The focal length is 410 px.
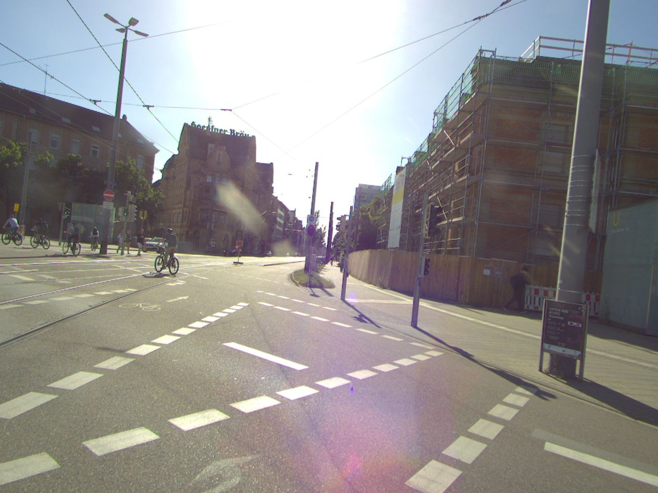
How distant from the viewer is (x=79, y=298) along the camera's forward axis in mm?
8408

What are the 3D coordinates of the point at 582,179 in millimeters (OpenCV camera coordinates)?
(4374, -1111, 7019)

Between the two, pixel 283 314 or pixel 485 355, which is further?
pixel 283 314

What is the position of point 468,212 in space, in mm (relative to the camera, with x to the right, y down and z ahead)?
(7828, -1844, 22794)

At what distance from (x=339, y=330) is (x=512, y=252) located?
1558cm

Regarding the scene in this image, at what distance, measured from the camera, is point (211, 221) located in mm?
65731

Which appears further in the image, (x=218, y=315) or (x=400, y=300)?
(x=400, y=300)

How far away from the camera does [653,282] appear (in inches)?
488

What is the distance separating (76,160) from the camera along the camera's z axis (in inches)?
2111

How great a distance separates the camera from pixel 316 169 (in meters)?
27.4

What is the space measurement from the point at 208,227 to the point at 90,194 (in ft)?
56.0

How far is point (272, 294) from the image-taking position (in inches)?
570

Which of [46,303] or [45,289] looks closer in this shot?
[46,303]

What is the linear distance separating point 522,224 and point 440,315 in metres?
9.81

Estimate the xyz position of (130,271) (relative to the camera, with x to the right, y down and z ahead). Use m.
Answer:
(-7.98, 0.97, 16.38)

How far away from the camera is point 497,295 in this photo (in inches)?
687

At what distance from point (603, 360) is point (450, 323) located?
3.93m

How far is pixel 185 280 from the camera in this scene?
14.9 metres

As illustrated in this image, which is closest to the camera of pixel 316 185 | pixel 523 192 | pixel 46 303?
pixel 46 303

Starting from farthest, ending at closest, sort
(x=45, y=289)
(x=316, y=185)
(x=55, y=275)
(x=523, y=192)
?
(x=316, y=185)
(x=523, y=192)
(x=55, y=275)
(x=45, y=289)

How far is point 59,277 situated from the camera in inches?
456

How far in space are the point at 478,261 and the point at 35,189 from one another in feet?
186

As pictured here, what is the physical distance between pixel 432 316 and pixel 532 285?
23.5ft
